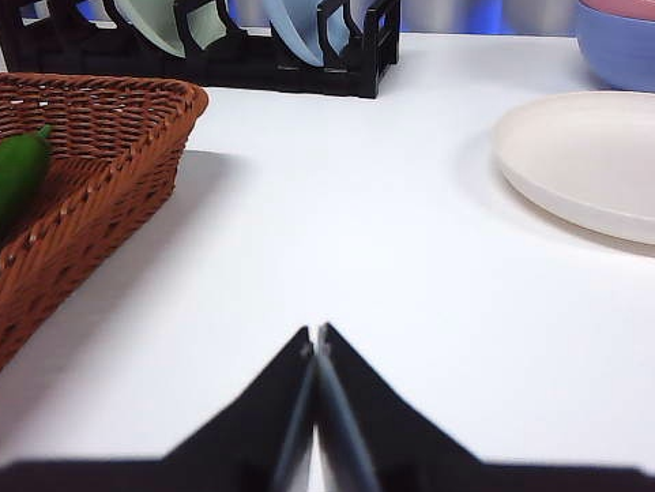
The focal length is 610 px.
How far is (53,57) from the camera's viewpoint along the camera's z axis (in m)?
0.64

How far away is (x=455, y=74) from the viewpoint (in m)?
0.61

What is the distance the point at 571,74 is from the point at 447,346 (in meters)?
0.42

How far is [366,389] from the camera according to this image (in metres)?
0.10

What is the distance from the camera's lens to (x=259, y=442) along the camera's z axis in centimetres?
8.3

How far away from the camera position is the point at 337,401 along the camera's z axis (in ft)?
0.32

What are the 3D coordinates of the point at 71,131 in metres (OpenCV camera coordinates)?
(-0.182, -0.081, 0.432)

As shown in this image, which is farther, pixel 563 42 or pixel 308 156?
pixel 563 42

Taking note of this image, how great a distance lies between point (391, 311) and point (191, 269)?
11.6cm

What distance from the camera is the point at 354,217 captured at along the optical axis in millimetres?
389

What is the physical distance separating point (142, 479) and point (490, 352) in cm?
24.8

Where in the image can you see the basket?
(76, 190)

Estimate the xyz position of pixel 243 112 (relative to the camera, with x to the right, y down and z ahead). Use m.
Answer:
(-0.076, -0.120, 0.545)

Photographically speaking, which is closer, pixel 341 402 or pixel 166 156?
pixel 341 402

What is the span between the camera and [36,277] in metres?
0.27

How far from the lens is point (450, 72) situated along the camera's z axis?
61.8 centimetres

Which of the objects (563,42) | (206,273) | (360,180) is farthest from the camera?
(563,42)

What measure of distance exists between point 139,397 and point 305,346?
6.98 inches
